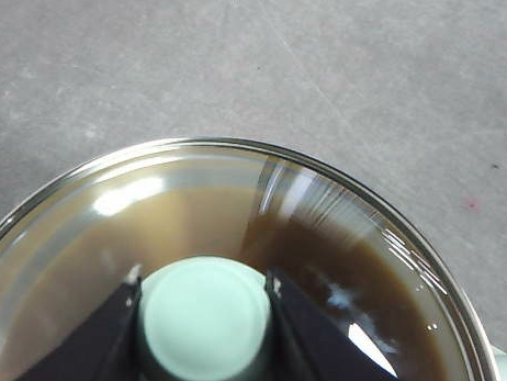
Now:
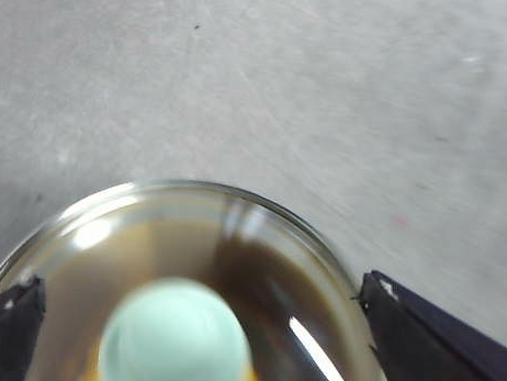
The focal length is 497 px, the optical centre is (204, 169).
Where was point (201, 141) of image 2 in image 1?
[240, 115]
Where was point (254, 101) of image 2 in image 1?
[298, 72]
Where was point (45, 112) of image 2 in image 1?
[73, 85]
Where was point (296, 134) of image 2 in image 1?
[347, 108]
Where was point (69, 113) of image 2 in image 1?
[98, 86]
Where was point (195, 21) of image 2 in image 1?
out of view
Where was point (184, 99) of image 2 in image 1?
[222, 71]
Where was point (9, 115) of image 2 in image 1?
[35, 89]
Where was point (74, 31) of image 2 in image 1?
[104, 1]
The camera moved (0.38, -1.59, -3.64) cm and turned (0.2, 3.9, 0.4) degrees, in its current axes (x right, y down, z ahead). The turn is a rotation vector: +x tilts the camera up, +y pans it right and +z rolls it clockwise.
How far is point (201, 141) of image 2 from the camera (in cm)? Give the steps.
Match in image 1: (240, 115)
Lens distortion: small
With the camera's turn undone = (240, 115) rotated by (-0.2, -3.9, -0.4) degrees = (206, 117)
Disparity in y = 117 - 141 = -24 px
Pixels from centre = 117 - 169 = -52 px
Depth = (focal length × move down - pixels from centre × move ahead) / disparity = (497 × (-1.59) - (-52) × (-3.64)) / (-24) = (-790.23 - 189.28) / (-24) = -979.51 / (-24) = 40.8 cm
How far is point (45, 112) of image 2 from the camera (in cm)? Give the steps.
Match in image 1: (73, 85)
Lens distortion: small
With the camera's turn undone = (73, 85) rotated by (-0.2, -3.9, -0.4) degrees = (36, 86)
Disparity in y = 86 - 112 = -26 px
Pixels from centre = 86 - 169 = -83 px
Depth = (focal length × move down - pixels from centre × move ahead) / disparity = (497 × (-1.59) - (-83) × (-3.64)) / (-26) = (-790.23 - 302.12) / (-26) = -1092.35 / (-26) = 42.0 cm
